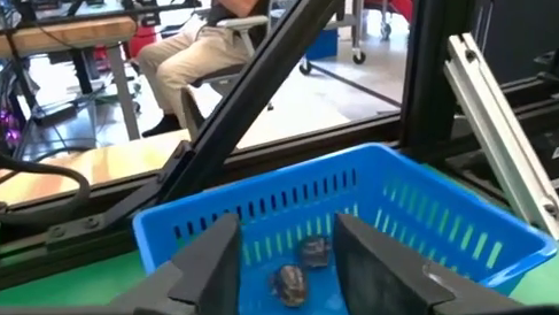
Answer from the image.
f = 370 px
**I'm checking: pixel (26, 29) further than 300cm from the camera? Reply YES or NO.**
NO

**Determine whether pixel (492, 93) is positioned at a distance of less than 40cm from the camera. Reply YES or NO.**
YES

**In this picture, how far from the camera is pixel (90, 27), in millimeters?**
Approximately 1317mm.

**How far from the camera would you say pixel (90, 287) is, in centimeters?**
19.9cm or so.

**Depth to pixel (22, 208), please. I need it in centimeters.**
It's roughly 23.5cm from the lens.

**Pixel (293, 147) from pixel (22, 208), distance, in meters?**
It's about 0.192m.

